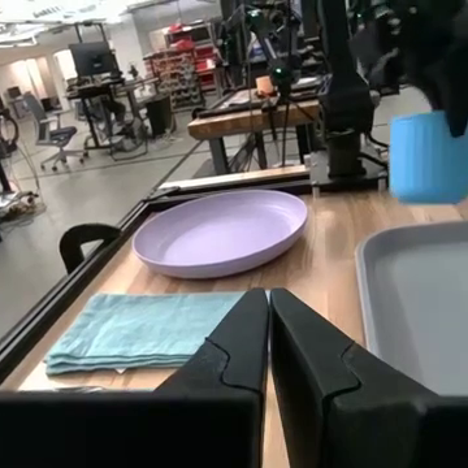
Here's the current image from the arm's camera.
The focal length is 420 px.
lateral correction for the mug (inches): right by 7.5
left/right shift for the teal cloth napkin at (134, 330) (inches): left by 4.7
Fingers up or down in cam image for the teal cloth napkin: down
